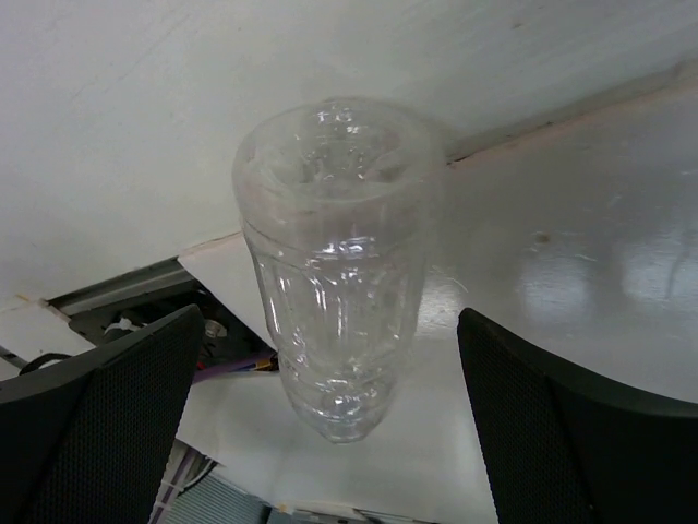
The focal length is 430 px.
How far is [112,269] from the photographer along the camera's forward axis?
28.9cm

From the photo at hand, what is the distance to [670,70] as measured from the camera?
0.116 meters

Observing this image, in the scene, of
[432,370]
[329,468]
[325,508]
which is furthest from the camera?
[325,508]

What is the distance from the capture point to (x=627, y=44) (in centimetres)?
11.4

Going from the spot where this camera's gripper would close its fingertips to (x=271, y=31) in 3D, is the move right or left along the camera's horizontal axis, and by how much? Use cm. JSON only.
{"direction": "left", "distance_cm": 1.9}

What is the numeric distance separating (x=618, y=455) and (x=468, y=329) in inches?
3.03

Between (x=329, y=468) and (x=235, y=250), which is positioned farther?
(x=329, y=468)

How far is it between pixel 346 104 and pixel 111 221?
0.170 m

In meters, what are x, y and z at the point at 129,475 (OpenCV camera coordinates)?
(-0.052, 0.049, 0.100)

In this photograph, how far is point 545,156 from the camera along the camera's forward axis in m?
0.142

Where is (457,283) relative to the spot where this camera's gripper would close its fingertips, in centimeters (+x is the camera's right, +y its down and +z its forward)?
(5.6, -1.0, 4.8)

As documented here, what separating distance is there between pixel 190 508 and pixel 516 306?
28.01 inches

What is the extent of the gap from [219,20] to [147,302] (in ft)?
0.714

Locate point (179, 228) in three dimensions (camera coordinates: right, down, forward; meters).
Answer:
(-0.093, -0.022, 0.233)

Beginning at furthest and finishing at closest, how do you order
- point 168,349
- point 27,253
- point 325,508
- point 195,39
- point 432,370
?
point 325,508, point 27,253, point 432,370, point 195,39, point 168,349

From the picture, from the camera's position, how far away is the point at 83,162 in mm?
214

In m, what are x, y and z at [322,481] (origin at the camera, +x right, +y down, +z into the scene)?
(-0.035, 0.276, 0.550)

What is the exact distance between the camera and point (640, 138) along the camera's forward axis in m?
0.129

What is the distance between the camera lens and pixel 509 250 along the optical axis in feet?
0.572

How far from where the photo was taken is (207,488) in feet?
2.386

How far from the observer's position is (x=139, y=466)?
10.4 cm

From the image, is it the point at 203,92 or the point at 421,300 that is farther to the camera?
the point at 421,300

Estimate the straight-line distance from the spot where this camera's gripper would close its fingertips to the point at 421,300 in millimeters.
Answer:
77

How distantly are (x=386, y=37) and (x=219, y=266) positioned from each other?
6.18 inches

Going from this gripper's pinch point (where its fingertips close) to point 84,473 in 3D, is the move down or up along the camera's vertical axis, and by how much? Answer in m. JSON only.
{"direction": "down", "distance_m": 0.024}

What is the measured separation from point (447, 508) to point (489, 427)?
439 millimetres
